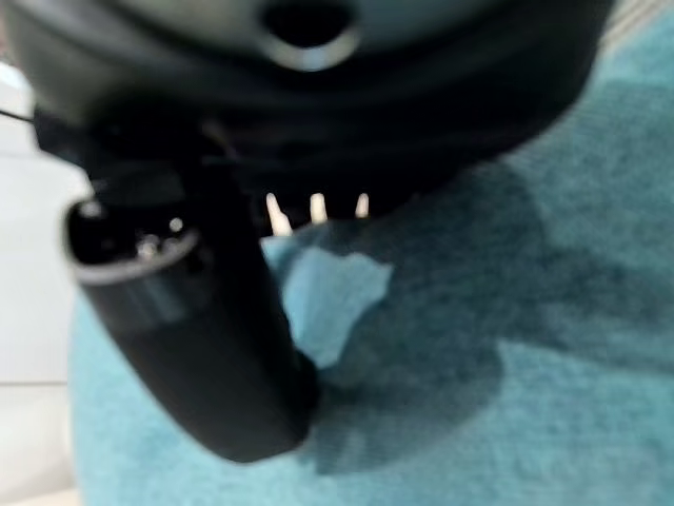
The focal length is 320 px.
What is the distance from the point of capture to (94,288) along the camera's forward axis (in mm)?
62

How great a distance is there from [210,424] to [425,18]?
0.094 meters

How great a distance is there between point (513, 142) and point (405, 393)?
0.090 meters

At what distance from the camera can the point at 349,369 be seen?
0.114m

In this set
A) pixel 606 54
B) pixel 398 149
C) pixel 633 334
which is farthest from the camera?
pixel 606 54

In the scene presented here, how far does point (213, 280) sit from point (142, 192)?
22 millimetres

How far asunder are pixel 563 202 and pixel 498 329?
4.7cm

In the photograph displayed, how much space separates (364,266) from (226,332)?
63 mm

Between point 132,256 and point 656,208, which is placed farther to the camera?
point 656,208

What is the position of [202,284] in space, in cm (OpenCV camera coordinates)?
(-2.7, 0.4, 6.5)

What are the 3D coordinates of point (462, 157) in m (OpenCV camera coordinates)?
(0.027, -0.023, 0.068)

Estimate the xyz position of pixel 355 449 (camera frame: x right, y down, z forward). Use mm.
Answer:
(7, 63, 108)

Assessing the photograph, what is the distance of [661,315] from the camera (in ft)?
0.254

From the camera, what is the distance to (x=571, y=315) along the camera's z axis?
0.105 metres

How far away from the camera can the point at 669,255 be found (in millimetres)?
87

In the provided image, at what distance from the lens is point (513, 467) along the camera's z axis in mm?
96

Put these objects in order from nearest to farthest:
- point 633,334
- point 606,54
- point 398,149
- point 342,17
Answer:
point 342,17 → point 398,149 → point 633,334 → point 606,54

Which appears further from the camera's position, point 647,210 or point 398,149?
point 647,210

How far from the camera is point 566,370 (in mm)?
102

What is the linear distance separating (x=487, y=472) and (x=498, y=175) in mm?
97

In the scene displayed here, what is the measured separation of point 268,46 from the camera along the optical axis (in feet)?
0.144

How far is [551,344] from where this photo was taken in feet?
0.344

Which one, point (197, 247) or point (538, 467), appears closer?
point (197, 247)
